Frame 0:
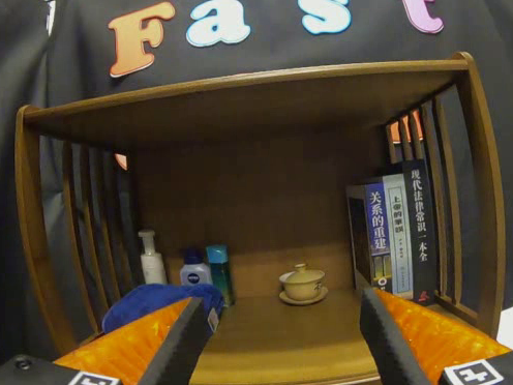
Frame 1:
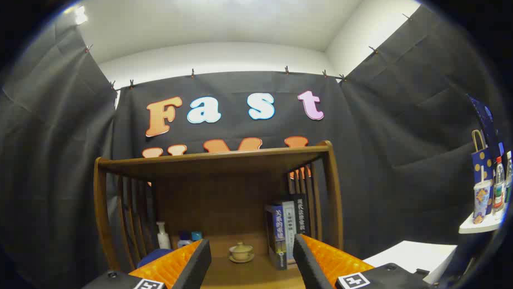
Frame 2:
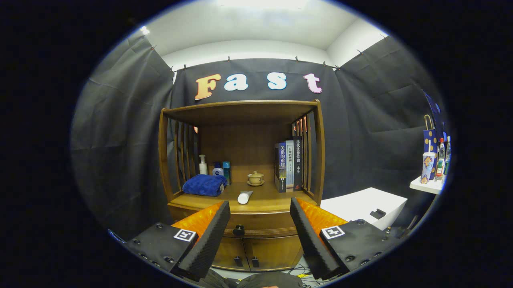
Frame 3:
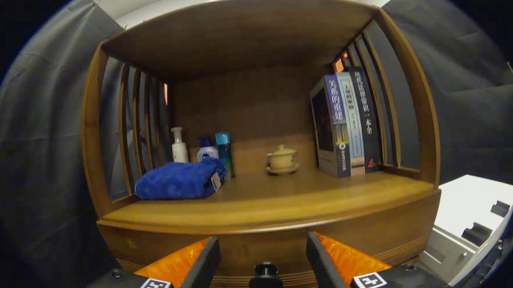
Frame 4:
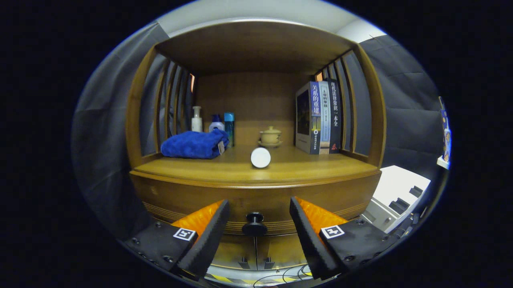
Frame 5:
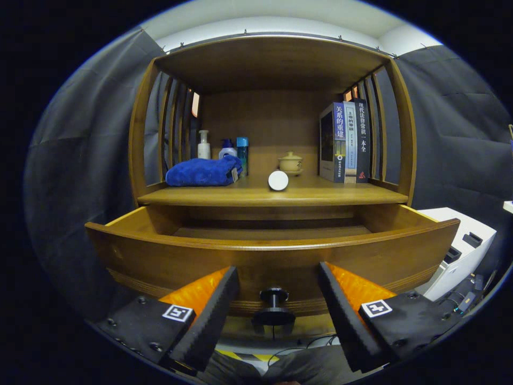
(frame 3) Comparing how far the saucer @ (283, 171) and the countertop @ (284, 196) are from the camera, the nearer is the countertop.
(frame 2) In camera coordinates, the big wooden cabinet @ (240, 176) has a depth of 0.743 m.
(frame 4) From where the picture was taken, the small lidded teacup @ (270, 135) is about 0.548 m away.
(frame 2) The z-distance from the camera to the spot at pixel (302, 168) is 0.541 m.
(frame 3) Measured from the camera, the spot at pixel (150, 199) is 0.339 m away.
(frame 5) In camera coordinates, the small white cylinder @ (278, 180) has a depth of 0.323 m.
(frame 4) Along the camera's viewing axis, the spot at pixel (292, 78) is 0.578 m out.
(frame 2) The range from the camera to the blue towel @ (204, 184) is 0.511 m.
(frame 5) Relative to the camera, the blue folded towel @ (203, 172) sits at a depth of 0.398 m.
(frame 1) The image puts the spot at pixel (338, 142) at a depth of 1.171 m.
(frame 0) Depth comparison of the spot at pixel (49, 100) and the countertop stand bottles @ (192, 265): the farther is the spot at pixel (49, 100).
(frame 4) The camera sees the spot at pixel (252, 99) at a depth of 0.608 m.
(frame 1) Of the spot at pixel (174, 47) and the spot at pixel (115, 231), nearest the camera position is the spot at pixel (115, 231).
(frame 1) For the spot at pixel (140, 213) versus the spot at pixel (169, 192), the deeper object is the spot at pixel (169, 192).
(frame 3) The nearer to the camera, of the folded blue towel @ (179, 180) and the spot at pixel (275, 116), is the folded blue towel @ (179, 180).
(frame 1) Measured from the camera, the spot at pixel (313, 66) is 1.729 m away.
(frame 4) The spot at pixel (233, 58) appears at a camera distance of 0.409 m.
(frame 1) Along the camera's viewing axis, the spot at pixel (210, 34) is 1.657 m out.
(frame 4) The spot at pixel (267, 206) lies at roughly 0.199 m from the camera.
